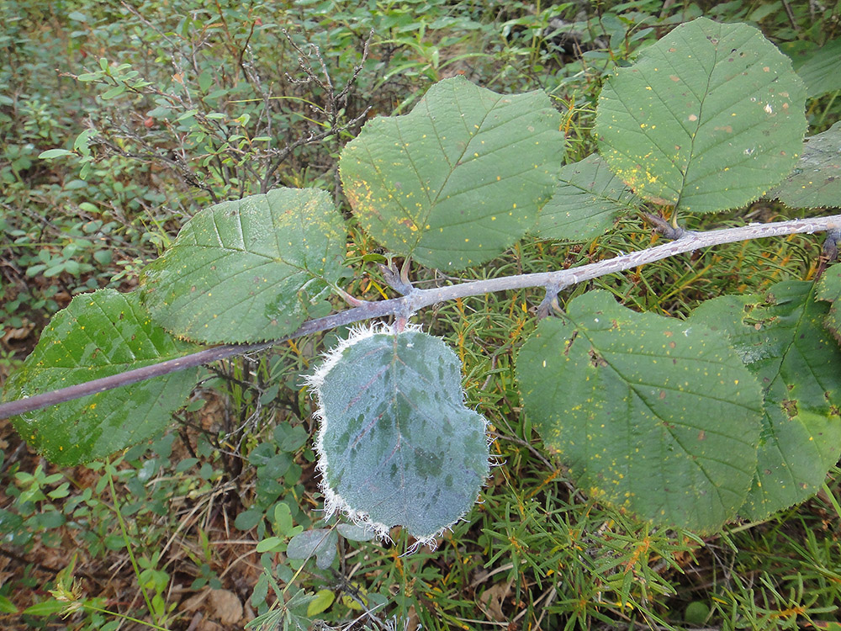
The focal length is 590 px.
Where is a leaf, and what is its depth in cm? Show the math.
Pixel: (644, 410)
Opposite edges: (538, 328), (747, 490)
Size in pixels = √((747 − 538)² + (490 − 328)²) = 264 px
True size ≈ 9.0 cm
Distance = focal length × true size / size in pixels = 590 × 9.0 / 264 = 20.1 cm
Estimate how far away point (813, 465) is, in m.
0.224
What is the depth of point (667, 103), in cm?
24.2
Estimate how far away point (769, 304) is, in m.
0.245
